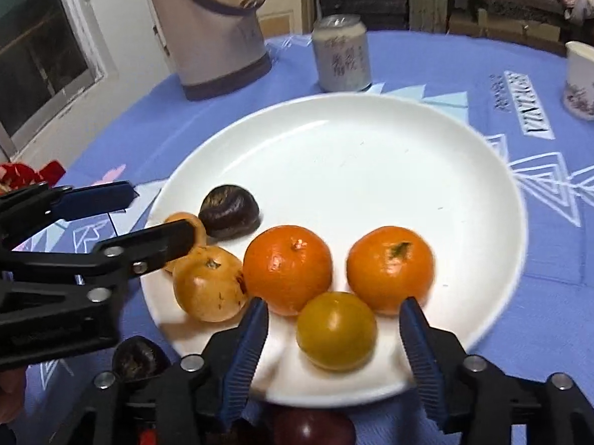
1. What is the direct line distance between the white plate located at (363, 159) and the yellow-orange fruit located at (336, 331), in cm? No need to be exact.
approximately 16 cm
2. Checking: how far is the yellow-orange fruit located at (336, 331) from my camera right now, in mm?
approximately 127 mm
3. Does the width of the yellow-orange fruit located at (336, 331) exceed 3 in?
no
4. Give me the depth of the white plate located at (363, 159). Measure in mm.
approximately 251 mm
